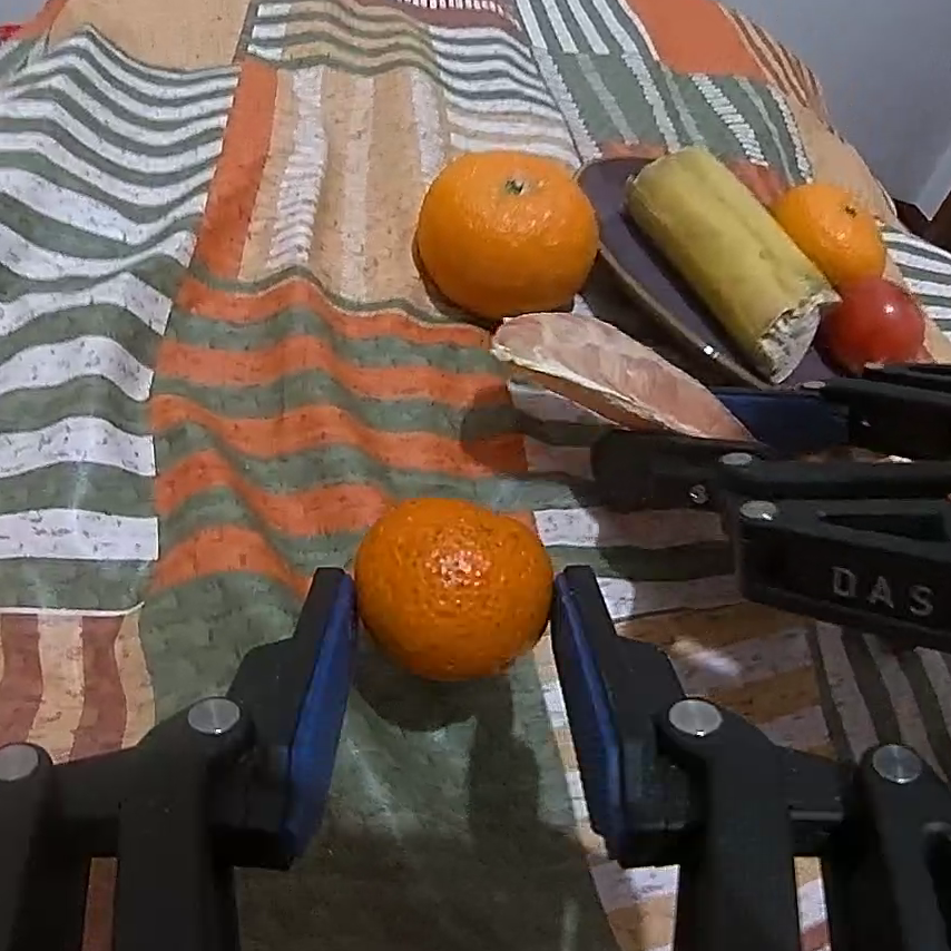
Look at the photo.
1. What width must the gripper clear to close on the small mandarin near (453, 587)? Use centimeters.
Around 3.3cm, I'd say.
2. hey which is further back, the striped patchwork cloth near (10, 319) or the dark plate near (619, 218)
The dark plate, I'd say.
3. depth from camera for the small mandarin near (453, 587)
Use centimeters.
Looks like 10.6cm.
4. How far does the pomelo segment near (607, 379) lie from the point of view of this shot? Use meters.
0.172m or so.
